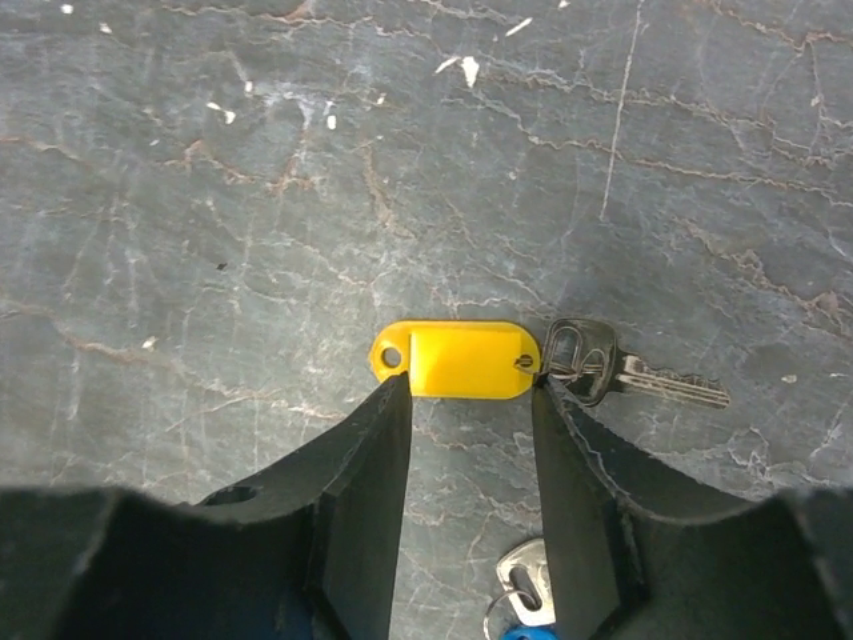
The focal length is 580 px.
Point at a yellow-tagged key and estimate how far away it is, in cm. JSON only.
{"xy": [465, 359], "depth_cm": 16.3}
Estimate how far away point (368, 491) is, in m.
0.086
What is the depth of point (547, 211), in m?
0.160
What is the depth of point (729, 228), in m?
0.155
